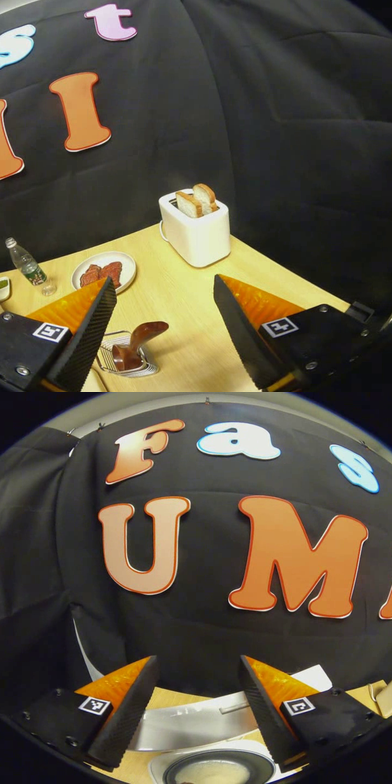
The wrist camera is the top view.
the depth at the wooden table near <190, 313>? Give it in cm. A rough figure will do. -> The distance between the lens and the wooden table near <190, 313> is 36 cm.
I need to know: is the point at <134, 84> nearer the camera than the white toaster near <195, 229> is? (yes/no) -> No.
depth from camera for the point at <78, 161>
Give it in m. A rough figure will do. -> The point at <78, 161> is at a depth of 0.58 m.
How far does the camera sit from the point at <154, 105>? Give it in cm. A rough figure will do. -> The camera sees the point at <154, 105> at a depth of 65 cm.
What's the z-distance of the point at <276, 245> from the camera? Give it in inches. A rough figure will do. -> The point at <276, 245> sits 32 in from the camera.
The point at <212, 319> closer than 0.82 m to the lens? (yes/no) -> Yes.
